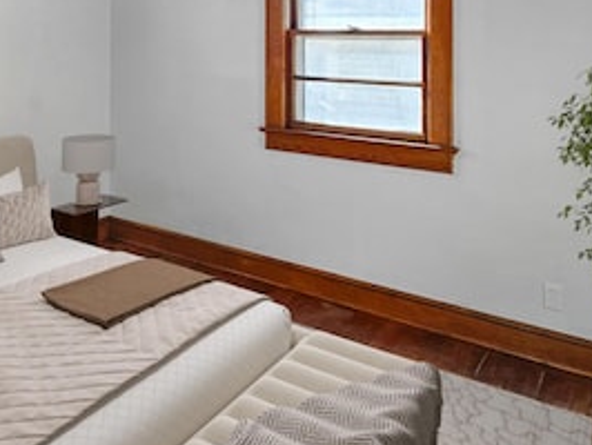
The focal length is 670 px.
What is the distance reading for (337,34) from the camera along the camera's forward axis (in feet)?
13.8

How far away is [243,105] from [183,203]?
35.2 inches

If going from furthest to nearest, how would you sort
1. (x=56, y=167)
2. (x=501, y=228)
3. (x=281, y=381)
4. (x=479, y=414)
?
(x=56, y=167) → (x=501, y=228) → (x=479, y=414) → (x=281, y=381)

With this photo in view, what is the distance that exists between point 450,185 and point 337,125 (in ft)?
2.64

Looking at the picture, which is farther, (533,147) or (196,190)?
(196,190)

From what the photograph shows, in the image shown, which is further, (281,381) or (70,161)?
(70,161)

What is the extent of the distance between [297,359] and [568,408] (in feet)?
4.78

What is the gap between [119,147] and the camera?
5.13 m

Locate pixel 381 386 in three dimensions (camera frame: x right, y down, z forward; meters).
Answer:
(0.24, 0.50, 2.27)

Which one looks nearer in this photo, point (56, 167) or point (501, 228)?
point (501, 228)

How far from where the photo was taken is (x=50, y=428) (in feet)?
6.10

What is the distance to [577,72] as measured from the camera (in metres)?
3.60

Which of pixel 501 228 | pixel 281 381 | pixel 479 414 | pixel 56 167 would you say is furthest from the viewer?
pixel 56 167

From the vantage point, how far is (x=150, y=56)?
4822mm

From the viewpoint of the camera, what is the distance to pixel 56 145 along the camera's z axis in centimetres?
461

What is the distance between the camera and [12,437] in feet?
5.86

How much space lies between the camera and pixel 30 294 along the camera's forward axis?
2.70 meters

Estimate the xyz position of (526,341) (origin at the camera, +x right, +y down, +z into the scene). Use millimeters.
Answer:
(1159, 598, 3930)

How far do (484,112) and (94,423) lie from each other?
2.74m

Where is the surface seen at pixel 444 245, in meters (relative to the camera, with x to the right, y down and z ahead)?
(0.80, 0.11, 4.07)

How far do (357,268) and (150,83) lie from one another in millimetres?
2028

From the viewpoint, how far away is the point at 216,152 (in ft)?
15.4

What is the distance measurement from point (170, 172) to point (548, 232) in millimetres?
2517
